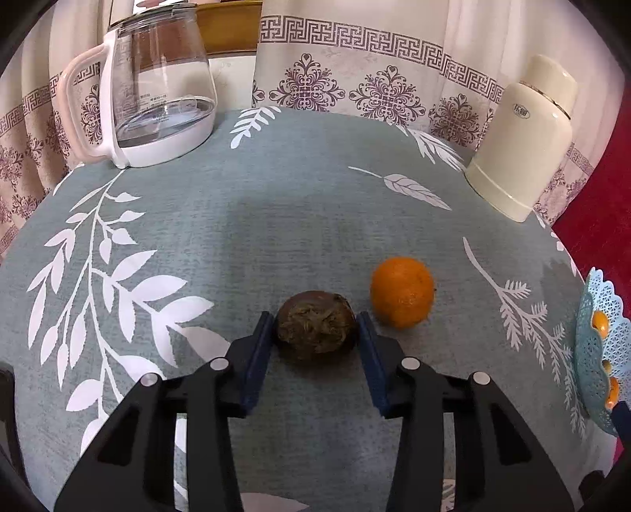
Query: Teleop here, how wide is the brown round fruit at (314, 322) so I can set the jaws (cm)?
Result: A grasp on the brown round fruit at (314, 322) requires a jaw opening of about 3.8 centimetres.
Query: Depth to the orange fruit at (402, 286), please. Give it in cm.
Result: The orange fruit at (402, 286) is at a depth of 11.5 centimetres.
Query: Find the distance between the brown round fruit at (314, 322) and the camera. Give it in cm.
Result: The brown round fruit at (314, 322) is at a depth of 10.8 centimetres.
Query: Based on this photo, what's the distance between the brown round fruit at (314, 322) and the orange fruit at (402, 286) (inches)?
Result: The distance from the brown round fruit at (314, 322) to the orange fruit at (402, 286) is 1.8 inches.
